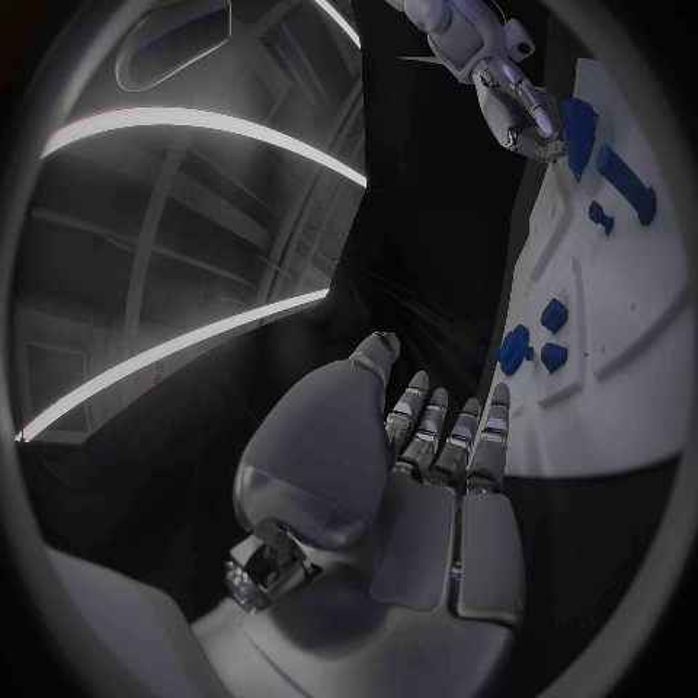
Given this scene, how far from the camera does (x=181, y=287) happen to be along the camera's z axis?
189.3 centimetres

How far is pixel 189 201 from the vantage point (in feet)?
5.095

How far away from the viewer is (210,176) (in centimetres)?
164.0

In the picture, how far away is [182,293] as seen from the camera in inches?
76.14

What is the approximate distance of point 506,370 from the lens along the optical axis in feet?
0.636

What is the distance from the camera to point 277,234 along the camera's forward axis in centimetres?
282.3

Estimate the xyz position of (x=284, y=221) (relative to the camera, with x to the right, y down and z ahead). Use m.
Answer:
(-1.046, -1.590, 2.759)

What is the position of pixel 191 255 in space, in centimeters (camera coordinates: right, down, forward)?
(-194.2, -92.0, 185.6)

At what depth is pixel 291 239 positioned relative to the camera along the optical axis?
117.31 inches

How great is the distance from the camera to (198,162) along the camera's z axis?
1.443 metres

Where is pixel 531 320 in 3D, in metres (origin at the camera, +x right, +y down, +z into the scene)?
(0.210, -0.028, 0.177)

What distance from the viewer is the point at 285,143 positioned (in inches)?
56.03
